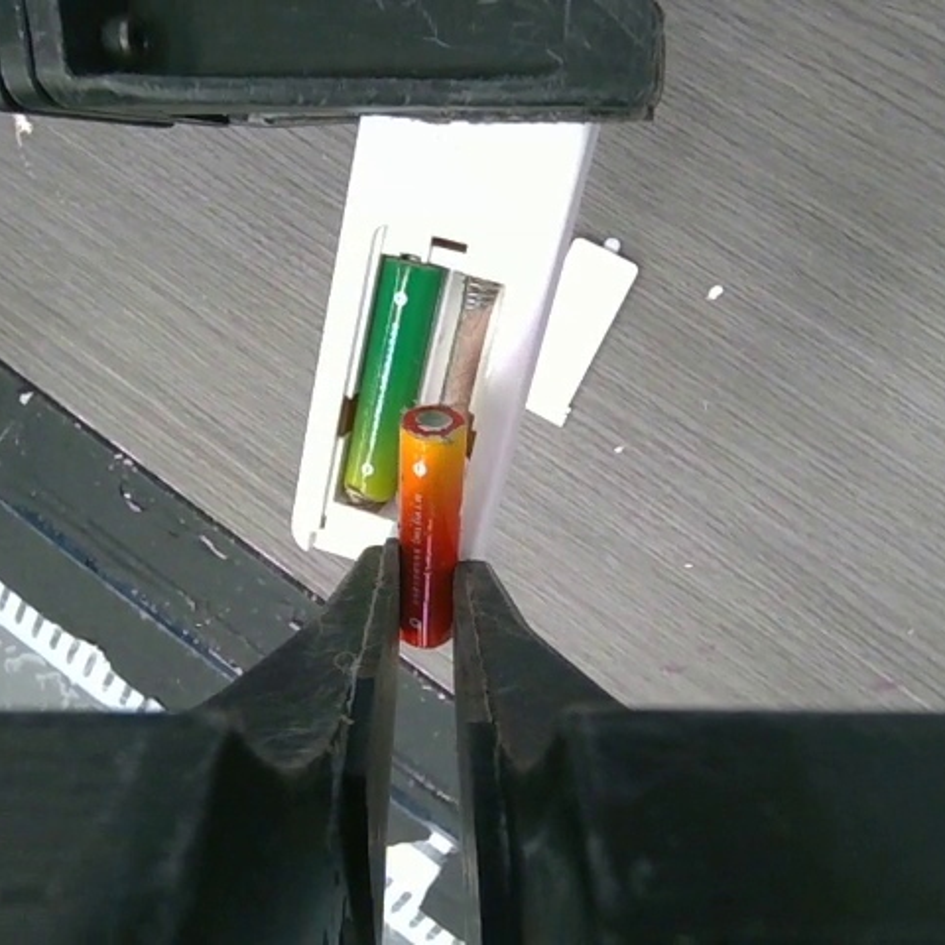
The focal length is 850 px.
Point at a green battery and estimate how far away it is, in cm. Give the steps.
Position in the image: (412, 280)
Edges: (366, 502), (415, 261)
Size in the image = √((415 − 366)² + (502 − 261)²) = 246 px
Actual size ≈ 4.2 cm
Distance = focal length × actual size ÷ size in the image = 850 × 4.2 ÷ 246 = 14.5 cm
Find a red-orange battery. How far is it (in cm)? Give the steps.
Position in the image: (436, 428)
Edges: (427, 647), (434, 406)
Size in the image = √((434 − 427)² + (647 − 406)²) = 241 px
Actual size ≈ 4.0 cm
Distance = focal length × actual size ÷ size in the image = 850 × 4.0 ÷ 241 = 14.1 cm
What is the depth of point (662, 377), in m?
0.291
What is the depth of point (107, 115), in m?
0.120
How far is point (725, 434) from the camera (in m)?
0.290
